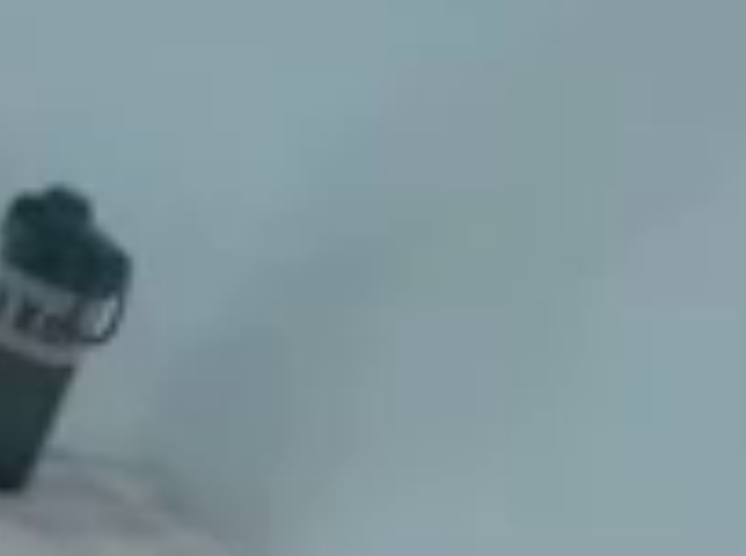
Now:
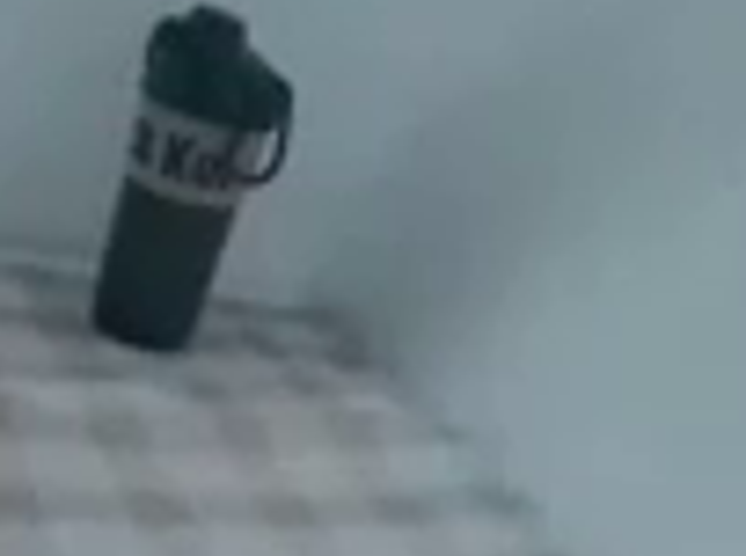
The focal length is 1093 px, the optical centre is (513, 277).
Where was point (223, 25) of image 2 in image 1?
[71, 202]
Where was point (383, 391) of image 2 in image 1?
[202, 532]
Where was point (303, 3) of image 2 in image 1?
[138, 187]
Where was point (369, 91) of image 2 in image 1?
[196, 269]
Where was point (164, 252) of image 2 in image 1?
[11, 401]
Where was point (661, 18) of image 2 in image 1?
[451, 209]
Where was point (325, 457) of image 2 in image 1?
out of view
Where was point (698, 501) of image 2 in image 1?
out of view
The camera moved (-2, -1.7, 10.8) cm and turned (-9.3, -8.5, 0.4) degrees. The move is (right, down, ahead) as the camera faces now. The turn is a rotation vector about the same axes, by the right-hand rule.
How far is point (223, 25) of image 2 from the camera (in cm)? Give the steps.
Match in image 1: (71, 202)
Lens distortion: too large to triangulate
Estimated depth ≈ 67.0 cm
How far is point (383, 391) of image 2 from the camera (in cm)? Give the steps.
Match in image 1: (202, 532)
Lens distortion: too large to triangulate
Estimated depth ≈ 77.5 cm
